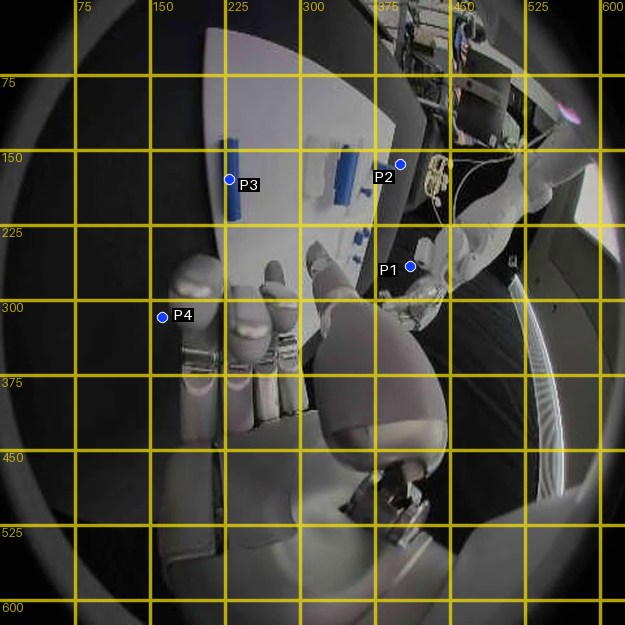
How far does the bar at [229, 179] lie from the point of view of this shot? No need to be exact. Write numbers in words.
eleven centimetres
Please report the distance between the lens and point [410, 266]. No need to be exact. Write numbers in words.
one hundred sixty-seven centimetres
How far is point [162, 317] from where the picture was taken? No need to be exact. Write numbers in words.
thirteen centimetres
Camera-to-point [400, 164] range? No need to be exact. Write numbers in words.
thirty-nine centimetres
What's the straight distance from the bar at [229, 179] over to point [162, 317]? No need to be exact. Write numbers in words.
eleven centimetres
